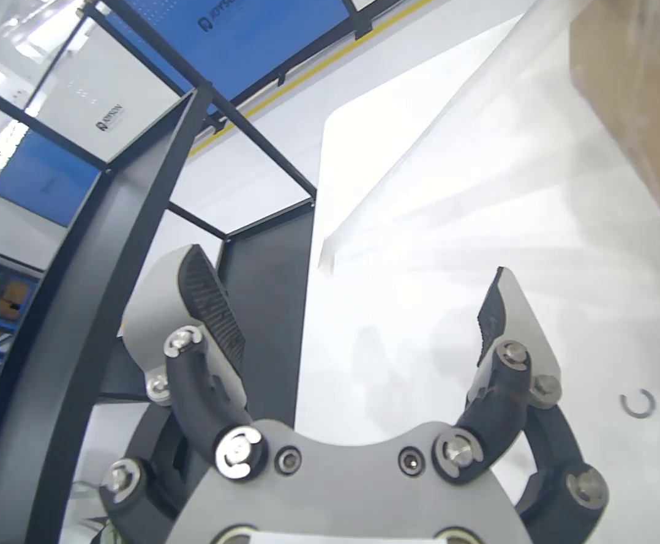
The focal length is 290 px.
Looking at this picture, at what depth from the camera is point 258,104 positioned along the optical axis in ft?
7.219

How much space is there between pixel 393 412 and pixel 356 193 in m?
0.253

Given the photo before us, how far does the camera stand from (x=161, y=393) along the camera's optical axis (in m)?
0.079

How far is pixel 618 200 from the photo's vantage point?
19.7 centimetres

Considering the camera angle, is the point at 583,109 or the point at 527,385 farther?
the point at 583,109

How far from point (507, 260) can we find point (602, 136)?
0.452 feet

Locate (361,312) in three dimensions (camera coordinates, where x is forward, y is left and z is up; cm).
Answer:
(29.7, -3.2, -4.1)

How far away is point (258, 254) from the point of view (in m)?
0.791

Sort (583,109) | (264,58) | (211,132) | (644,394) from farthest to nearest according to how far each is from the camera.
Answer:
(211,132), (264,58), (583,109), (644,394)

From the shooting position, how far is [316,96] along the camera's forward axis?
1.768 m

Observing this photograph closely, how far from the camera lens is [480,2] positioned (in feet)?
4.286

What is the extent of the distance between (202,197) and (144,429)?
2143 mm

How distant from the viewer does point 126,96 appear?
7.101 ft

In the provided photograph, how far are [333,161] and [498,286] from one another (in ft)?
1.189

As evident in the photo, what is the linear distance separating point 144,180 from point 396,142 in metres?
0.383

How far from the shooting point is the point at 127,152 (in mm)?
594

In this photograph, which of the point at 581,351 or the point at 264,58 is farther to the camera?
the point at 264,58

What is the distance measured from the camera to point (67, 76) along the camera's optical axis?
2.011 metres

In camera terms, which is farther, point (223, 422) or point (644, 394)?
point (644, 394)

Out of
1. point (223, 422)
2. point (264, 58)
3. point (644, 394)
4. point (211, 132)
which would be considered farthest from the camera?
point (211, 132)

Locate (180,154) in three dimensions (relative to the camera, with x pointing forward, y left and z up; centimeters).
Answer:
(40.8, 21.1, 16.5)

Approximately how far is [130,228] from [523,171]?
0.418 m

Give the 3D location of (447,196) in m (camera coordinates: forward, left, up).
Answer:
(0.290, -0.121, 0.077)
